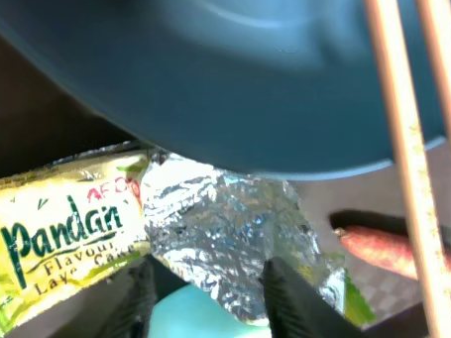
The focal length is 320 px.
Q1. Which side of the fingers is the glossy yellow-green wrapper on, and how far over?
[A] 0.051 m right [B] 0.051 m left
A1. [B]

Q2. Tell me the along-axis distance from the gripper's tips to the glossy yellow-green wrapper. (Unit: m)
A2. 0.008 m

